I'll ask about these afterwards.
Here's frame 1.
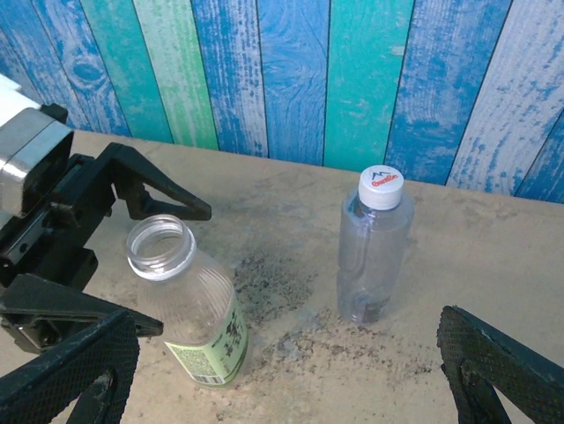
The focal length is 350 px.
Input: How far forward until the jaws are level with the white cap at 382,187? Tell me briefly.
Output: About 15.6 centimetres, forward only.
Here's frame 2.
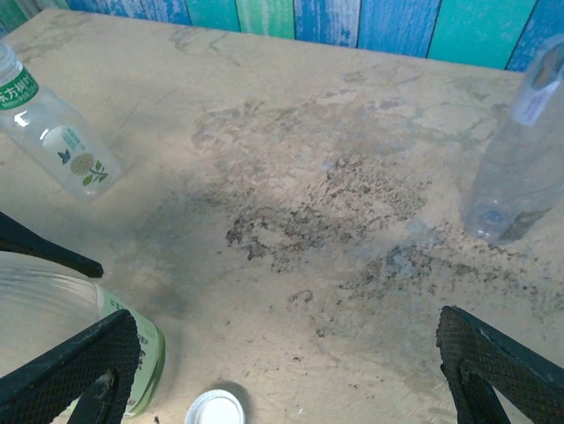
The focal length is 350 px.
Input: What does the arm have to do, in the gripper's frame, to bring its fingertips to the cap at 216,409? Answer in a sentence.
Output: Move the gripper 4.9 centimetres to the left, 16.2 centimetres down and 7.8 centimetres forward.
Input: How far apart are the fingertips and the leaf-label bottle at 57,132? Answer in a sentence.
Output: I'd put it at 30.5 centimetres.
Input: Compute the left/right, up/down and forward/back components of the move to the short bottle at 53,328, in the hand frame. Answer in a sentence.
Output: It needs 10.4 centimetres to the left, 4.4 centimetres down and 3.9 centimetres forward.
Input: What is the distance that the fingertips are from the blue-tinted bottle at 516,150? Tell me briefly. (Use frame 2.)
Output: 20.4 centimetres in a straight line.
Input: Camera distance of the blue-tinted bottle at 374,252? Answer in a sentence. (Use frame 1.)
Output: It's about 27.1 centimetres away.
